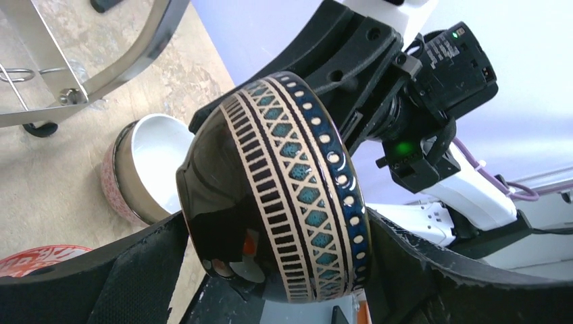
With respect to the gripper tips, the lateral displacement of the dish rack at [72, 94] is 155mm to the left.
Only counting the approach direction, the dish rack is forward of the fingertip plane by 102mm.
